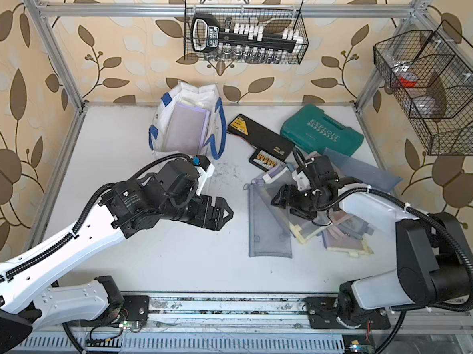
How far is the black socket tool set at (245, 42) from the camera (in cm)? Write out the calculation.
True size ≈ 10.5 cm
Opposite edges: (241, 59), (249, 25)
Size in pixels = √((249 - 241)² + (59 - 25)²) = 35 px
Focal length ≈ 290 px
Distance from the camera = focal length · true size / size in pixels = 290 · 10.5 / 35 = 87.0 cm
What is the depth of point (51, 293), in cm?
52.8
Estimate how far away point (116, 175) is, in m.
0.602
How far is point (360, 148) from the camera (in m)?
1.074
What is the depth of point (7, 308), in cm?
39.2
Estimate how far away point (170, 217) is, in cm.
56.4
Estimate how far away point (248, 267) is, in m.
0.839
